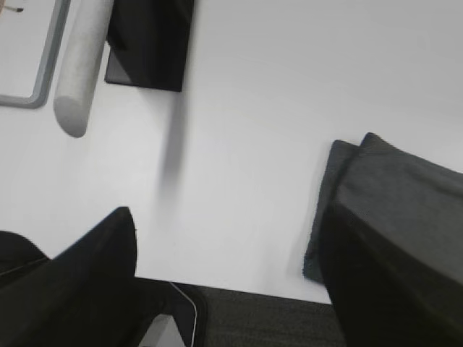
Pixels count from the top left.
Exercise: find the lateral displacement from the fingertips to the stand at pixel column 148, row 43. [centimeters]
Left 7.1 centimeters.
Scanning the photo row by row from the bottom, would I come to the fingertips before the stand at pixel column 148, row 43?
Yes.
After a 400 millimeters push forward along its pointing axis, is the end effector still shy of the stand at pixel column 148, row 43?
No.
